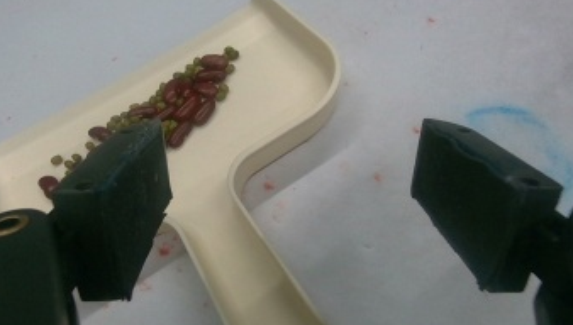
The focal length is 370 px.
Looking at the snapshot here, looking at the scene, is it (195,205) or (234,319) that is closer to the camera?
(234,319)

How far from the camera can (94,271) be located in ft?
0.243

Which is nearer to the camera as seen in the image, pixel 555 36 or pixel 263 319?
pixel 263 319

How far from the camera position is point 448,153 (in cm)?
9.3

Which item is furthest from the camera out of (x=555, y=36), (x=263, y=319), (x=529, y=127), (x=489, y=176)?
(x=555, y=36)

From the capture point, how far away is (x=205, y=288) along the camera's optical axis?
0.138 m

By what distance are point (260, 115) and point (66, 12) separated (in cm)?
17.7

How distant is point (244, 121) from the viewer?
0.581 ft

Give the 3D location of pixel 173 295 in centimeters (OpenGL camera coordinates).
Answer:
(-4.3, -5.1, -13.8)

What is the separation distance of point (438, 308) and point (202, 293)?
0.084m

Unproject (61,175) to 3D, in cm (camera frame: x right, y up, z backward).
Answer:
(-11.0, -0.6, -17.5)

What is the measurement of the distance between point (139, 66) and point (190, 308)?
140 millimetres

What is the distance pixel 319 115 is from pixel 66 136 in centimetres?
13.3

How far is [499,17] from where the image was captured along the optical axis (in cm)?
19.0

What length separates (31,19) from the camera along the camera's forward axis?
0.822ft

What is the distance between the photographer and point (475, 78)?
0.173m

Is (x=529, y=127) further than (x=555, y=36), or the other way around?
(x=555, y=36)

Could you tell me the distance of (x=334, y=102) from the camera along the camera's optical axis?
0.168 metres

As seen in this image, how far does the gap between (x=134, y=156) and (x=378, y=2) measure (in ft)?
0.572

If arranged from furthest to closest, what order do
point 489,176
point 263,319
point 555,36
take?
point 555,36 > point 263,319 > point 489,176

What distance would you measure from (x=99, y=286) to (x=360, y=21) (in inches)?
7.22

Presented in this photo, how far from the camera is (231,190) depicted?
143mm

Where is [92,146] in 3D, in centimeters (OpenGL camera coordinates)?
(-9.7, 0.8, -17.8)
